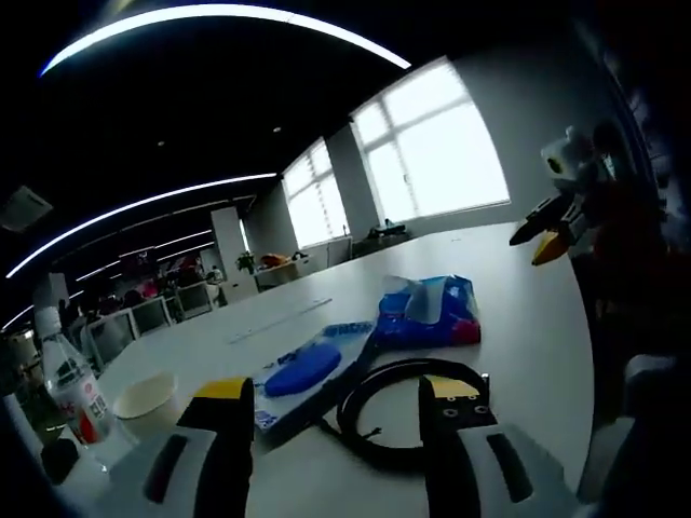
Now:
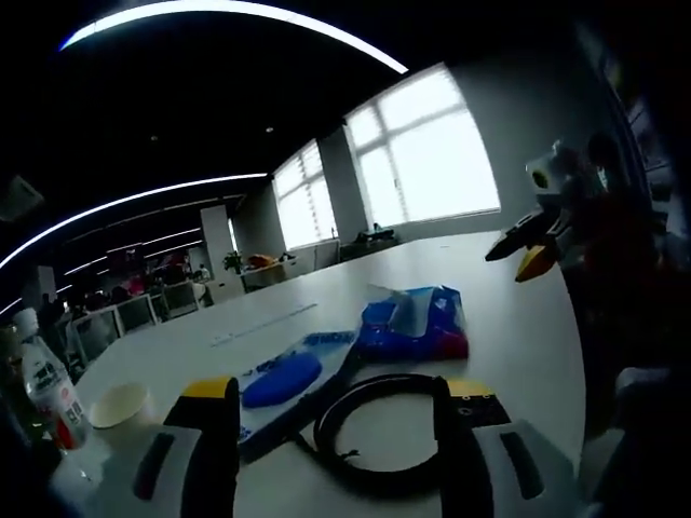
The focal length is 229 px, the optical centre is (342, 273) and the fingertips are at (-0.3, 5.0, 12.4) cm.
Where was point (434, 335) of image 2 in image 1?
[448, 321]
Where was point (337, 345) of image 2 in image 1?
[355, 335]
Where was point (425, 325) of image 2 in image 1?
[439, 312]
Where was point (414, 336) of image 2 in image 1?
[428, 323]
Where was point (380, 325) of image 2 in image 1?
[396, 314]
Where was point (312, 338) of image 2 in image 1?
[330, 330]
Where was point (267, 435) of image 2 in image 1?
[290, 422]
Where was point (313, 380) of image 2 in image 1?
[333, 368]
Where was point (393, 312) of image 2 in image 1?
[408, 301]
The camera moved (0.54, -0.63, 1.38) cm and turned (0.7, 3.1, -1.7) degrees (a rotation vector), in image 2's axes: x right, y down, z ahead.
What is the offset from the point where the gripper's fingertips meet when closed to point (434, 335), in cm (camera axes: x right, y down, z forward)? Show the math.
In image 1: (448, 321)
Lens distortion: small
With the camera's turn undone = (448, 321) rotated by (-0.7, -3.1, 1.7) degrees = (432, 326)
Parallax in y = 326 - 335 = -9 px, too small to triangulate
Estimated depth ≈ 23.5 cm
Right of the camera ≈ 10.3 cm
Down from the camera ≈ 6.9 cm
From the fingertips = (right, down, depth) - fingertips = (10.3, 6.9, 23.5) - (-0.3, 5.0, 12.4) = (10.6, 1.9, 11.1) cm
Between the fingers? no
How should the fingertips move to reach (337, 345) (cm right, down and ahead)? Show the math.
In image 1: (355, 335)
Lens distortion: small
With the camera's turn undone = (355, 335) rotated by (-0.7, -3.1, 1.7) degrees = (341, 338)
Parallax in y = 338 - 345 = -7 px, too small to triangulate
Estimated depth ≈ 29.3 cm
Right of the camera ≈ -0.7 cm
Down from the camera ≈ 9.6 cm
From the fingertips = (right, down, depth) - fingertips = (-0.7, 9.6, 29.3) - (-0.3, 5.0, 12.4) = (-0.4, 4.6, 16.9) cm
Between the fingers? no
